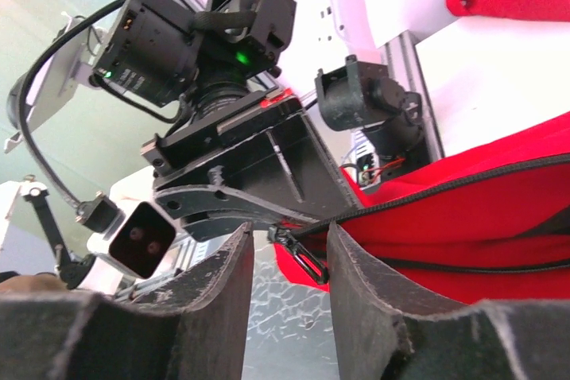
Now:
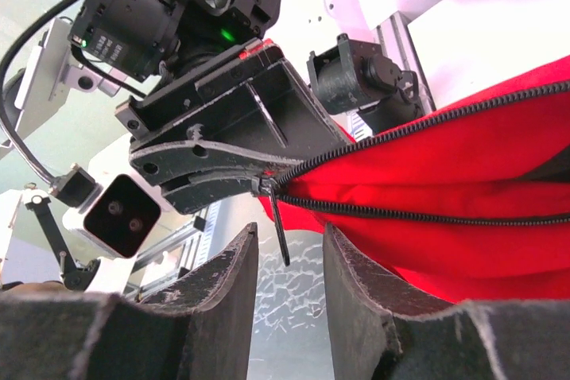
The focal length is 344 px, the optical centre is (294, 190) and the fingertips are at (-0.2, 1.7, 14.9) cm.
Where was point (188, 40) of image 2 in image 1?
[204, 65]
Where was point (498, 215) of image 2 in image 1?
[493, 265]
